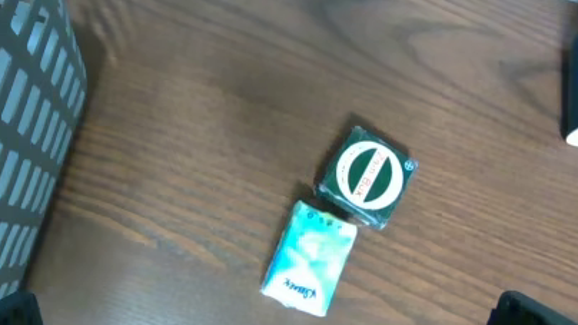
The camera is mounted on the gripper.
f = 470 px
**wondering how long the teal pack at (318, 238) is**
7.4 centimetres.

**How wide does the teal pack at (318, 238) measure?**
5.1 centimetres.

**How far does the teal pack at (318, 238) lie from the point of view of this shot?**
35.5 centimetres.

